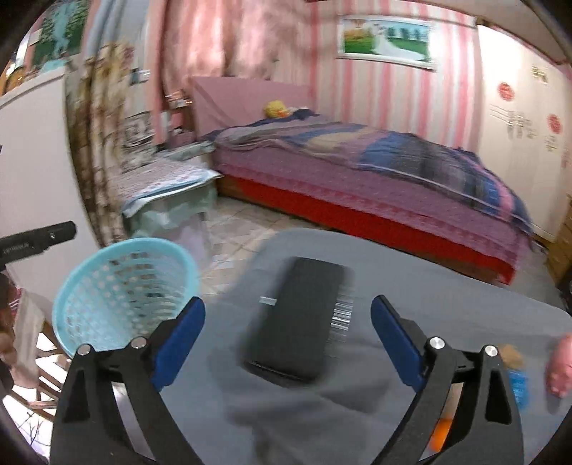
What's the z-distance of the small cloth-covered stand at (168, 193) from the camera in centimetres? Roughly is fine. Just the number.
66
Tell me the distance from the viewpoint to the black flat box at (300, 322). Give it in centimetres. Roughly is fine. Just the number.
21
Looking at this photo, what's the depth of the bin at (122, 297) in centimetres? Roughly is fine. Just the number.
33
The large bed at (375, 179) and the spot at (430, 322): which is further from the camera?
large bed at (375, 179)
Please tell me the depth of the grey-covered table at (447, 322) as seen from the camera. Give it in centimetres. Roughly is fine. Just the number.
20
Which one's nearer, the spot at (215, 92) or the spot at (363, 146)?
spot at (363, 146)
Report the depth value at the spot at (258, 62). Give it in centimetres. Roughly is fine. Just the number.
181
